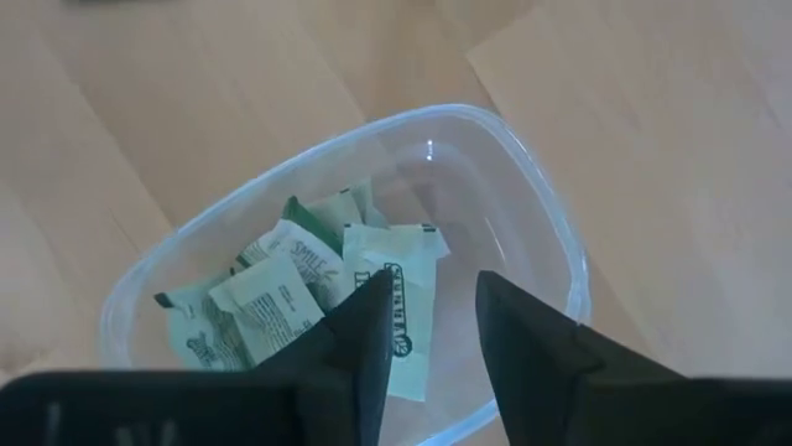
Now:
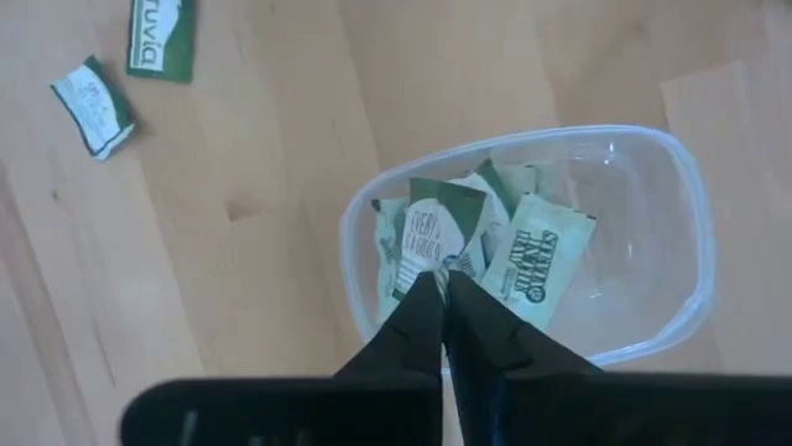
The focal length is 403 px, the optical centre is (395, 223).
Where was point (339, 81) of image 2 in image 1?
[96, 159]
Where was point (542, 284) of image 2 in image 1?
[404, 331]
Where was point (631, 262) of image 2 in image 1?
[509, 260]
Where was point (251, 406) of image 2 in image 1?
on the gripper
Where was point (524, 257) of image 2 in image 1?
hidden
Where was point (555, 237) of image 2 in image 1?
[398, 267]
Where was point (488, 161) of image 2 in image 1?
[293, 200]
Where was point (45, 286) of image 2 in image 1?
out of view
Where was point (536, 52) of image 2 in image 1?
[317, 59]
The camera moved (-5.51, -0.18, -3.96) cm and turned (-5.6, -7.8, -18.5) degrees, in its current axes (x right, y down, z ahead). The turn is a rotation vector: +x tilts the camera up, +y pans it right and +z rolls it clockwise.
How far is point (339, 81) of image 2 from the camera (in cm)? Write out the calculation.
Same point in image 1: (96, 159)
Lens distortion: small
Without the rotation = (96, 159) rotated by (5.6, 7.8, 18.5) degrees = (204, 46)
Disparity in x = 204 - 339 = -135 px
Pixels from centre = 204 - 395 = -191 px
Depth = (focal length × move right - pixels from centre × move ahead) / disparity = (403 × (-5.51) - (-191) × (-3.96)) / (-135) = (-2220.53 - 756.36) / (-135) = -2976.89 / (-135) = 22.1 cm
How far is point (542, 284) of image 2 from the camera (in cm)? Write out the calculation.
Same point in image 1: (404, 331)
Lens distortion: small
Without the rotation = (404, 331) rotated by (5.6, 7.8, 18.5) degrees = (429, 297)
Disparity in x = 429 - 542 = -113 px
Pixels from centre = 429 - 395 = 34 px
Depth = (focal length × move right - pixels from centre × move ahead) / disparity = (403 × (-5.51) - 34 × (-3.96)) / (-113) = (-2220.53 - (-134.64)) / (-113) = -2085.89 / (-113) = 18.5 cm
